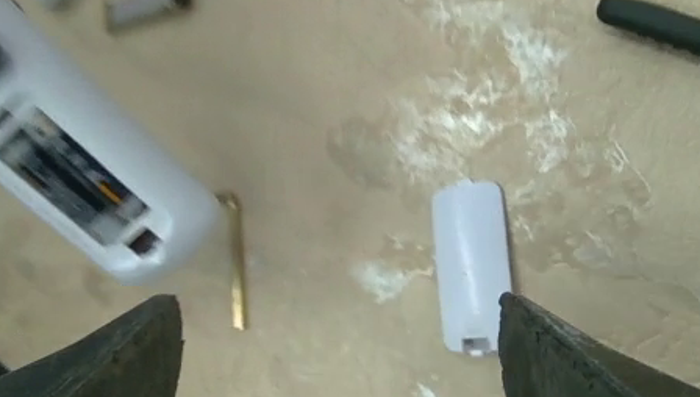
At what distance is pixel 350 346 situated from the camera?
0.273 metres

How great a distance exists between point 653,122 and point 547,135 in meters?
0.035

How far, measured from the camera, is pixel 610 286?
22.7cm

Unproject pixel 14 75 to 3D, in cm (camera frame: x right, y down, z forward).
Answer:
(-9.5, -3.5, 19.0)

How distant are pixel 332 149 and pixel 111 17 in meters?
0.147

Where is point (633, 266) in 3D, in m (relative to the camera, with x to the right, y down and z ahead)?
(0.094, 0.022, 0.224)

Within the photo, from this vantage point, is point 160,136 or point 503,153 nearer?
point 503,153

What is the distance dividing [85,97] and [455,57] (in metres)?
0.136

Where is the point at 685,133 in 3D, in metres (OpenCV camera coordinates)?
(0.109, -0.021, 0.220)

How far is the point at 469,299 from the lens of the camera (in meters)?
0.241

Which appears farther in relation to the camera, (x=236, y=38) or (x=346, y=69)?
(x=236, y=38)

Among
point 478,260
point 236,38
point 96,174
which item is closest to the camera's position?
point 96,174

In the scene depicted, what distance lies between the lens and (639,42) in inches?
9.01

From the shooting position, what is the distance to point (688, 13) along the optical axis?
222 mm

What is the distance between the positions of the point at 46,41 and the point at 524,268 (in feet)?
0.567

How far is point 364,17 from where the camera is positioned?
0.926 ft

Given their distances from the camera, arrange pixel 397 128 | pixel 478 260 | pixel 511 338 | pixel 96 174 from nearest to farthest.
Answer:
1. pixel 511 338
2. pixel 96 174
3. pixel 478 260
4. pixel 397 128

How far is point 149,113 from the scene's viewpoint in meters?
0.337

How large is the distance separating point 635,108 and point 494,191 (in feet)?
0.181

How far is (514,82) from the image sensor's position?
249 mm

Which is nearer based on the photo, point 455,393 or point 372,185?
point 455,393

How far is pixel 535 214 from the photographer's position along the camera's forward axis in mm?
241

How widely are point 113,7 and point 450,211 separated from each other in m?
0.209
